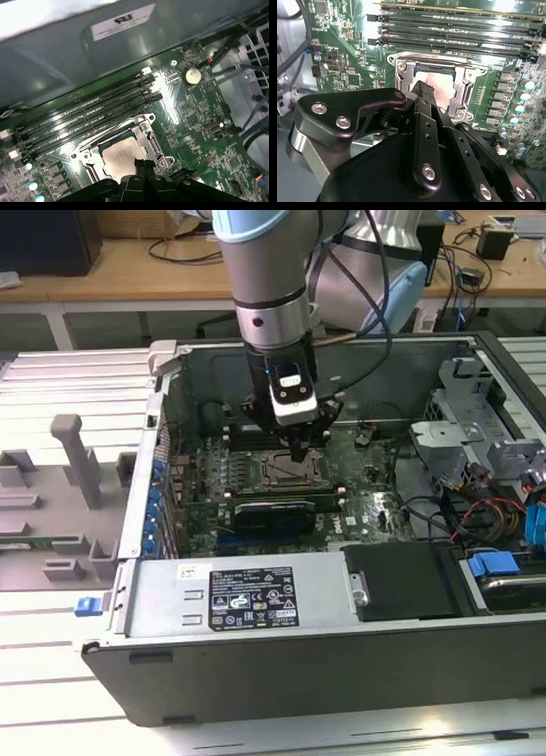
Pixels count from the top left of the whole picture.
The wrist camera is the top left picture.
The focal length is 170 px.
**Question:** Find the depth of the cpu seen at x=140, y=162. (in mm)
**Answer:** 152 millimeters

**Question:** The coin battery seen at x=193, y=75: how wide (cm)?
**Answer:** 2.3 centimeters

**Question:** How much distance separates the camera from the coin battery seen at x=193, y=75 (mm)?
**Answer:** 198 millimeters

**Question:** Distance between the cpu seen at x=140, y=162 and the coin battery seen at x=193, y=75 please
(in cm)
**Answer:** 11.7 centimeters

